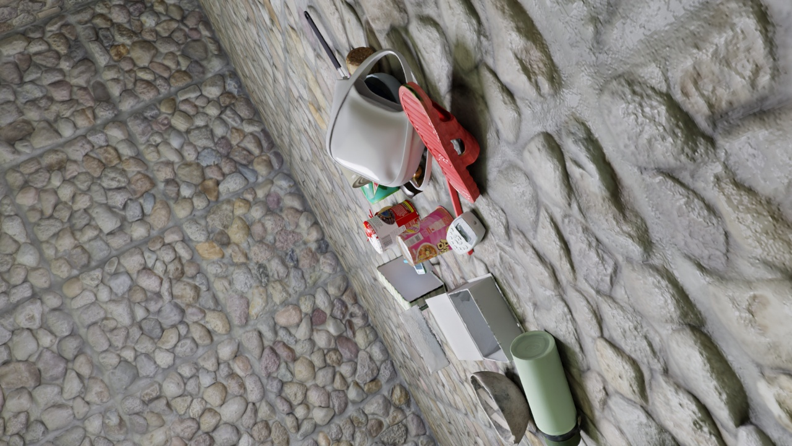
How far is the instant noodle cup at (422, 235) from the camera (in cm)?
115.2
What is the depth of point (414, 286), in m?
1.456
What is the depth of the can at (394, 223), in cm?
135.1
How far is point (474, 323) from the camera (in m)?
1.178
